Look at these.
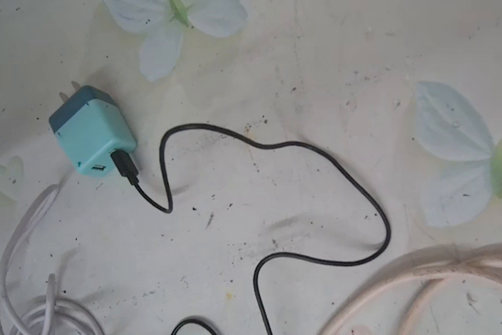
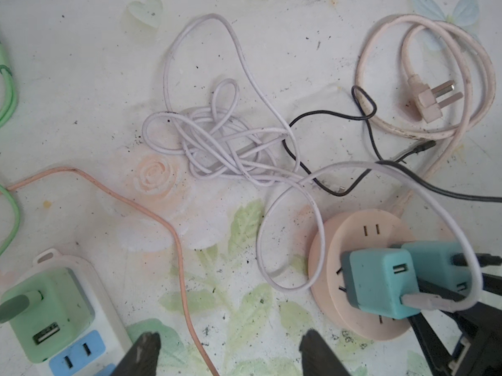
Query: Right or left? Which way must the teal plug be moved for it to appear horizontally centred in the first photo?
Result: right
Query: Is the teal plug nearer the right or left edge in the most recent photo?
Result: right
